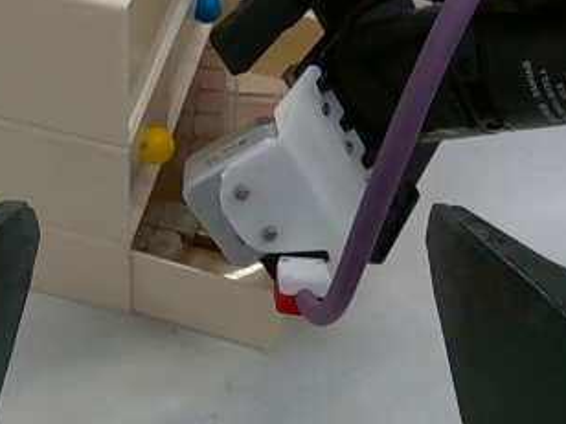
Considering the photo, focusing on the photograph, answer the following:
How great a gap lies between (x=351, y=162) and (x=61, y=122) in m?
0.123

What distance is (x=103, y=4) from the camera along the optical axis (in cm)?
24.5

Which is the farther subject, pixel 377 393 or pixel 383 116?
pixel 377 393

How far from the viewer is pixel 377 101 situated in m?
0.288

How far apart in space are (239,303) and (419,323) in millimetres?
131

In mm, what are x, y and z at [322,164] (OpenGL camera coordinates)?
(14, 18, -260)

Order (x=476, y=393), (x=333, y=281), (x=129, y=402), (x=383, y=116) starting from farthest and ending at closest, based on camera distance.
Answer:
(x=129, y=402)
(x=383, y=116)
(x=333, y=281)
(x=476, y=393)

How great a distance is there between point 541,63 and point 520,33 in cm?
1.2

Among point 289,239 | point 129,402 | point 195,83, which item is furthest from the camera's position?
point 195,83

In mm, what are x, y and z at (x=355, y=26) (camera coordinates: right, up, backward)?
(30, 76, -292)

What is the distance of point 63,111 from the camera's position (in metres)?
0.292

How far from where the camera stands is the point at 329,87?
28.2 centimetres

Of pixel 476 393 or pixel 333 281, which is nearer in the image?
pixel 476 393

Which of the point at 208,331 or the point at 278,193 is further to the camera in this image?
the point at 208,331

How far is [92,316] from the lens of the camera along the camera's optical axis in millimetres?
434

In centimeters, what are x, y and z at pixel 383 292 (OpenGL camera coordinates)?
(6.4, -5.1, -47.4)

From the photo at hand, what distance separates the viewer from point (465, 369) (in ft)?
0.421

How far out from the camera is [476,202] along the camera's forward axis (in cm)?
52.7

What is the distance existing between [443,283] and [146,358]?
1.025 feet

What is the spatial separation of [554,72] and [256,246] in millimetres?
118

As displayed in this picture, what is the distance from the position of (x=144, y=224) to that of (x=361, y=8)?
21.2 cm

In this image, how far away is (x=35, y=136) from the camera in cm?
30.9

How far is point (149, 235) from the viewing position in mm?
441
